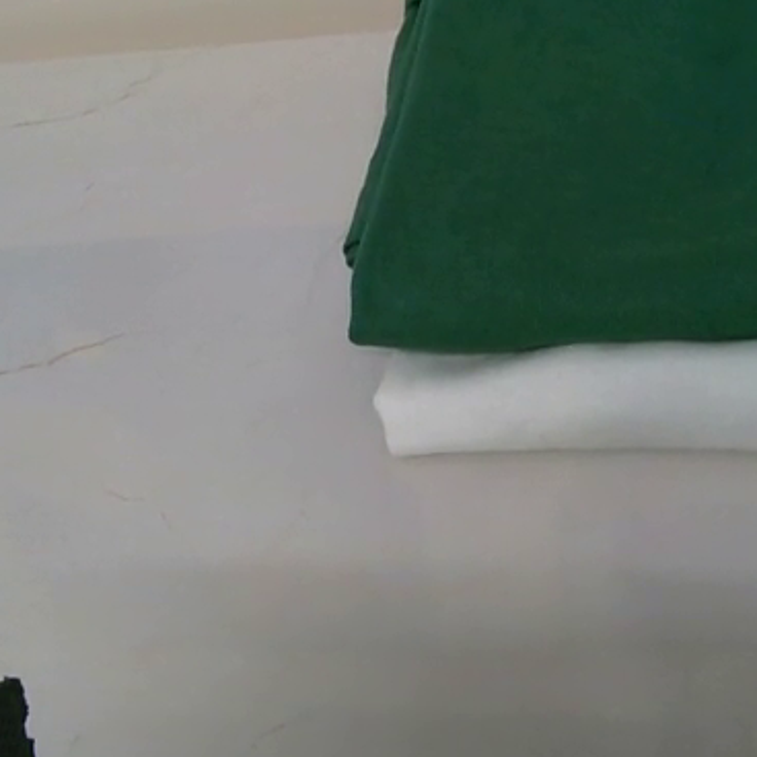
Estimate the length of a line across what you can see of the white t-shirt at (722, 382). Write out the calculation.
Actual size ≈ 2.6 cm
Endpoints: (722, 450), (723, 345)
Size in pixels = √((723 - 722)² + (450 - 345)²) = 105 px
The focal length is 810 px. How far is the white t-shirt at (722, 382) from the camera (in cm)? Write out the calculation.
Distance from the camera = focal length · actual size / size in pixels = 810 · 2.6 / 105 = 20.1 cm
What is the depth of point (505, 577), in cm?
18.8
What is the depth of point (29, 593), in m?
0.200
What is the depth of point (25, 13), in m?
0.404
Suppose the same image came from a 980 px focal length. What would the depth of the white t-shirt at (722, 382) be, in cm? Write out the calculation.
Distance from the camera = focal length · actual size / size in pixels = 980 · 2.6 / 105 = 24.3 cm
